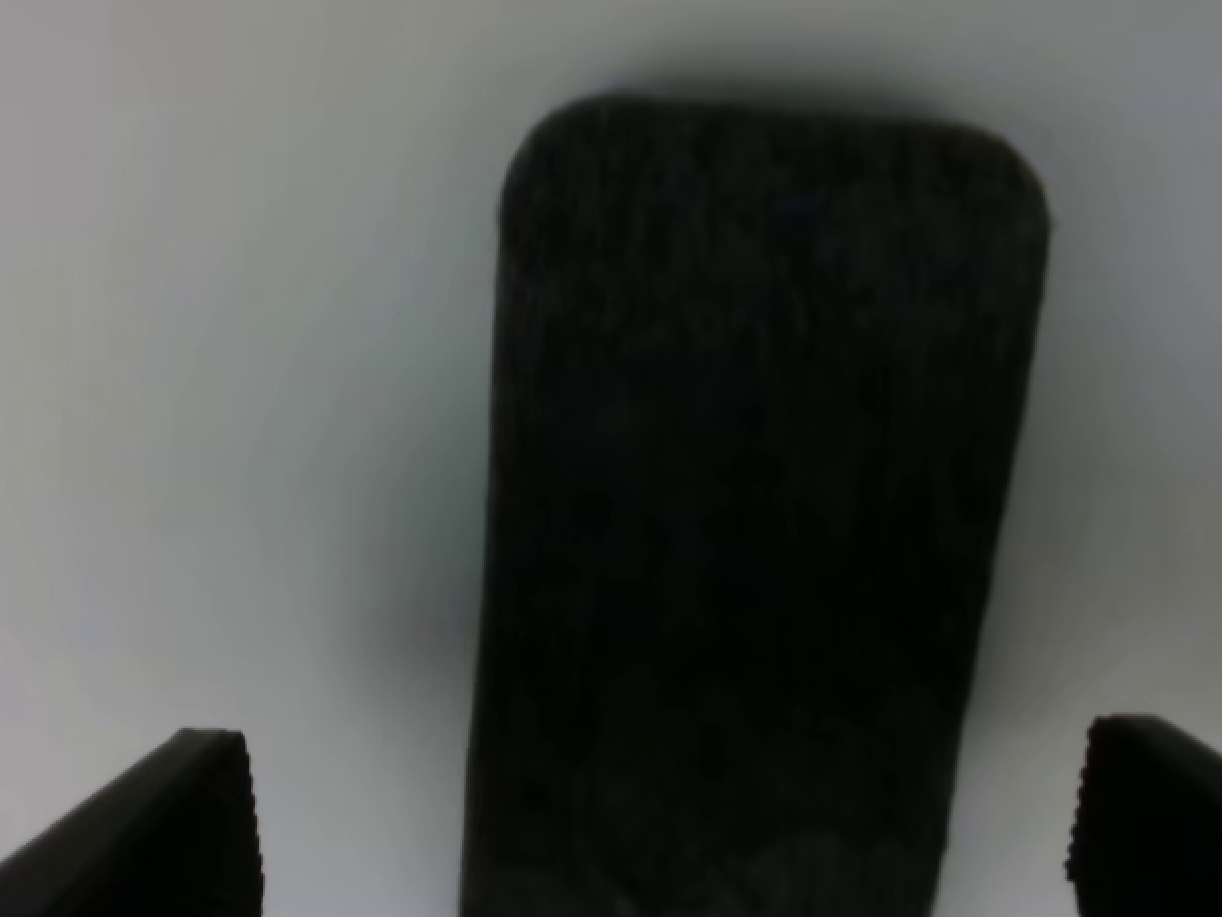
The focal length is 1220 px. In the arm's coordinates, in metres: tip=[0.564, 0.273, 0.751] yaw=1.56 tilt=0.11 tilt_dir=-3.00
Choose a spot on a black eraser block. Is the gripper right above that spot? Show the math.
Black eraser block: at (754, 519)
Going straight down, the gripper lands at: (664, 752)
Offset right in the image ≈ 0.009 m
Offset up in the image ≈ 0.025 m
Image right, in the arm's axes = (cos(yaw), sin(yaw)) = (cos(1.56), sin(1.56)) = (0.011, 1.000)
Image up, in the arm's axes = (-sin(yaw), cos(yaw)) = (-1.000, 0.011)
Move = offset right × image right + offset up × image up = 0.009 × (0.011, 1.000) + 0.025 × (-1.000, 0.011) = (-0.025, 0.009) m
Target = tip + move = (0.564, 0.273) + (-0.025, 0.009) = (0.539, 0.282) m
Distance to move = √((-0.025)² + 0.009²) = 0.027 m
Lined up (within 0.02 m)? 0.027 ≥ 0.02, so no
